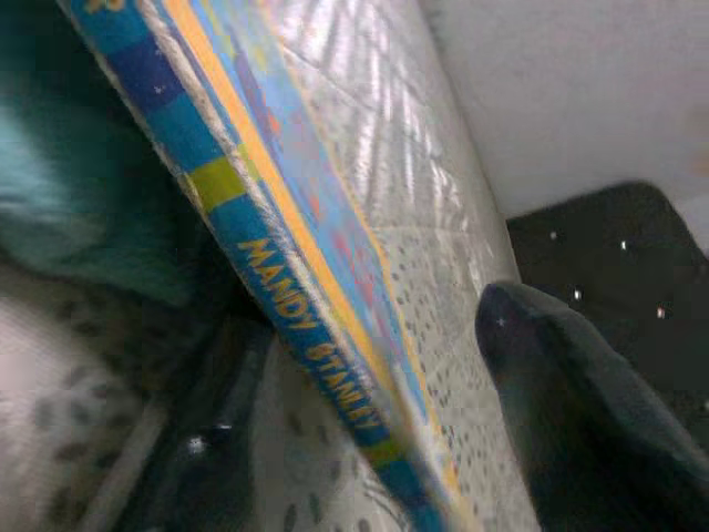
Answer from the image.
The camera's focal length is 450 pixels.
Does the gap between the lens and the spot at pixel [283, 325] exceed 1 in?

Yes.

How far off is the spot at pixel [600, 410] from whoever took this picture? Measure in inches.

2.4 in.

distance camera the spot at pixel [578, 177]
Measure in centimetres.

93.0 cm.

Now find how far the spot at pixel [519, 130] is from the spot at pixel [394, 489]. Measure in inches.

35.9 in.

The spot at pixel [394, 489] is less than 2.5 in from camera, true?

No.

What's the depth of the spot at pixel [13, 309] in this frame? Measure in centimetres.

7.1 cm.

